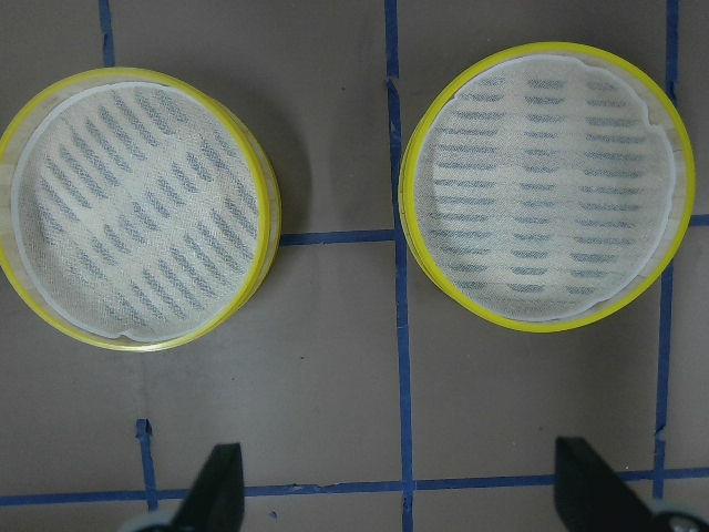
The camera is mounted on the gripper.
Q: What is the true 3D distance from the spot at pixel column 226, row 51 to the spot at pixel column 106, row 353 (millimetres)?
A: 291mm
Q: What depth does the camera see the spot at pixel column 441, row 202 at (millimetres)?
A: 430mm
Q: What is the depth value of the spot at pixel column 76, row 42 (millimetres)?
A: 438mm
